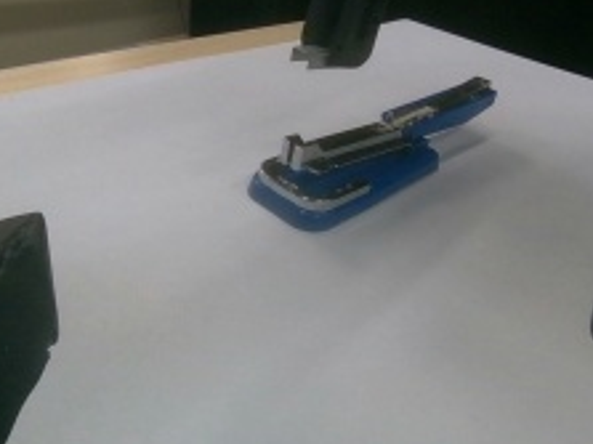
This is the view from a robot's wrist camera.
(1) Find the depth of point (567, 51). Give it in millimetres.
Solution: Roughly 927mm.
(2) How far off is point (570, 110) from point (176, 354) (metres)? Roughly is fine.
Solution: Somewhere around 0.46m.
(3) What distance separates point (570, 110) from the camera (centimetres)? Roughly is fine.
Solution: Looks like 54cm.
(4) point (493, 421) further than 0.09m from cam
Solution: Yep
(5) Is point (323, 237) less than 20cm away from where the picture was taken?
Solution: Nope
